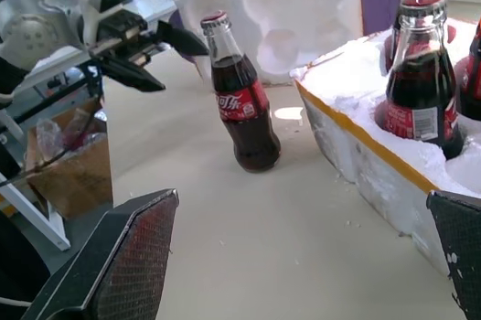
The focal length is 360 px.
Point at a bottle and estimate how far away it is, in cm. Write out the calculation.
Position in the image: (243, 103)
Edges: (218, 12), (260, 170)
Size in the image = sqrt((260 - 218)^2 + (170 - 12)^2) = 163 px
Physical size ≈ 17.3 cm
Depth = focal length * physical size / size in the image = 360 * 17.3 / 163 = 38.2 cm
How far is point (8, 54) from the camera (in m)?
0.422
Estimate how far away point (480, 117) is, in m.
0.292
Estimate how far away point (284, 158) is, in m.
0.443
